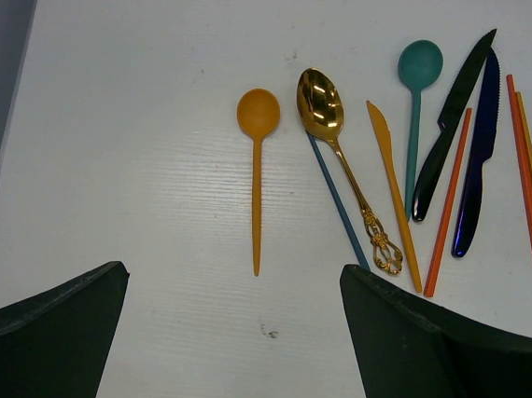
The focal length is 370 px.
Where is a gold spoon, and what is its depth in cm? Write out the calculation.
Position in the image: (319, 102)
Opposite edges: (305, 70), (384, 270)
Size in the image = √((384 − 305)² + (270 − 70)²) = 215 px
Actual size ≈ 19.7 cm
Depth = focal length × actual size / size in the image = 370 × 19.7 / 215 = 33.9 cm
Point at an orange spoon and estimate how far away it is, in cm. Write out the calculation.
Position in the image: (257, 106)
Opposite edges: (258, 89), (258, 275)
Size in the image = 275 − 89 = 186 px
Actual size ≈ 17.6 cm
Depth = focal length × actual size / size in the image = 370 × 17.6 / 186 = 35.0 cm
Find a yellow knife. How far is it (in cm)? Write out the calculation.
Position in the image: (379, 125)
Opposite edges: (374, 105), (422, 289)
Size in the image = √((422 − 374)² + (289 − 105)²) = 190 px
Actual size ≈ 17.9 cm
Depth = focal length × actual size / size in the image = 370 × 17.9 / 190 = 34.9 cm
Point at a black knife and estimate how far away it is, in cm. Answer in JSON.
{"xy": [460, 92], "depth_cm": 34.8}
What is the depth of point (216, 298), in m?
0.33
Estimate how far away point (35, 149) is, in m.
0.37
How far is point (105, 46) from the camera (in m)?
0.38
